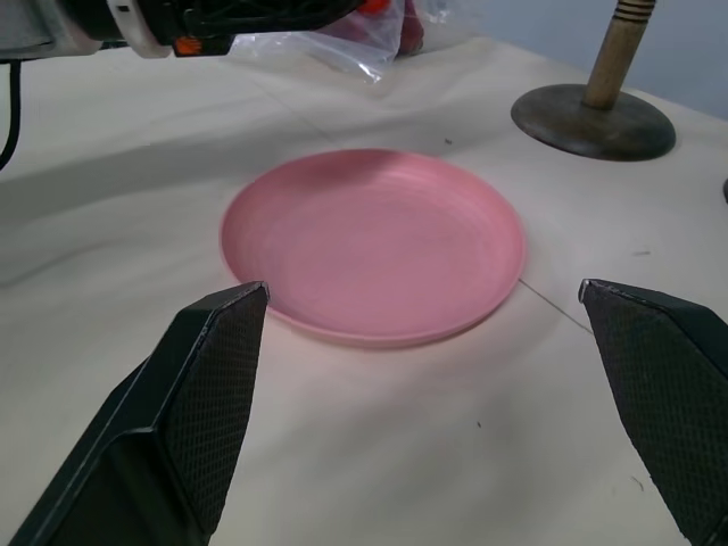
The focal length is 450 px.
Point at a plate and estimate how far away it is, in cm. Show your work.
Pixel: (378, 247)
Endpoints: (222, 248), (524, 248)
Apparent span = 524 − 222 = 302 px
True span ≈ 18.9 cm
Distance = focal length × true span / apparent span = 450 × 18.9 / 302 = 28.2 cm
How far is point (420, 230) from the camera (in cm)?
31.7
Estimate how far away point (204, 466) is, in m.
0.07
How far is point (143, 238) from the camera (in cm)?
30.4
